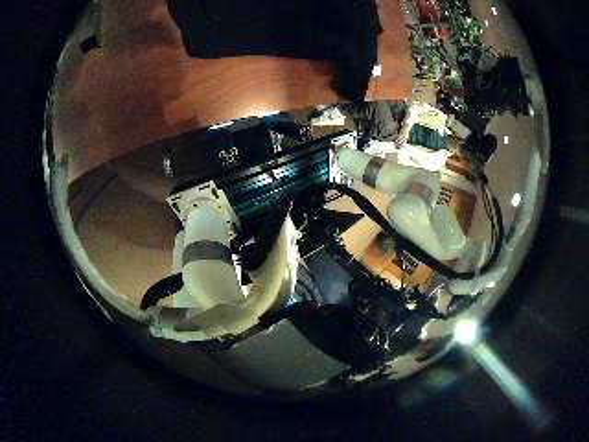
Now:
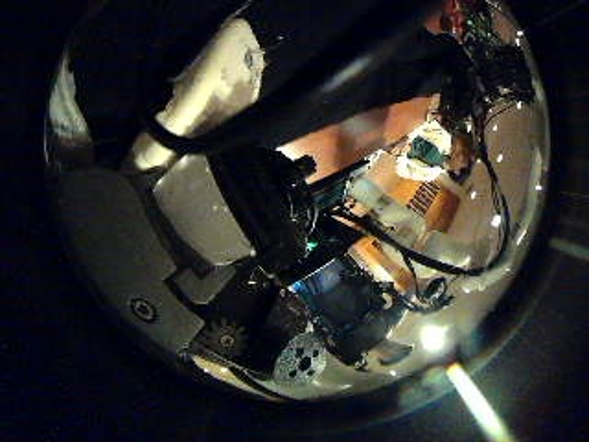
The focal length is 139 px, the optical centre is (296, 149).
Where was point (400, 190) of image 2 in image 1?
hidden
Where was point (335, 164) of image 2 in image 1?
[292, 97]
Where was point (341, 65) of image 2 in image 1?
moved
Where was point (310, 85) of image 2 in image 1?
moved
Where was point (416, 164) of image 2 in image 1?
[419, 150]
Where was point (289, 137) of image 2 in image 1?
[228, 47]
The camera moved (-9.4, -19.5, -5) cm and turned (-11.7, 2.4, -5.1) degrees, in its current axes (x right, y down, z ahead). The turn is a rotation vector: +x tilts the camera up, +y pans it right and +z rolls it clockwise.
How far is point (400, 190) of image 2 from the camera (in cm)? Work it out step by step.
Same point in image 1: hidden, so can't triangulate
Depth ≈ 402.2 cm
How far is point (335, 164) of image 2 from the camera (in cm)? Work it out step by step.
Same point in image 1: (292, 97)
Lens distortion: small
Corrected for the turn = (292, 97) rotated by (11.7, -2.4, 5.1) degrees = (292, 61)
Shift in y = 61 − 164 = -103 px
Pixels from centre = 61 − 149 = -88 px
Depth = (focal length × move down − pixels from centre × move ahead) / shift = (139 × (-19.5) − (-88) × (-5)) / (-103) = (-2710.5 − 440) / (-103) = -3150.5 / (-103) = 30.6 cm
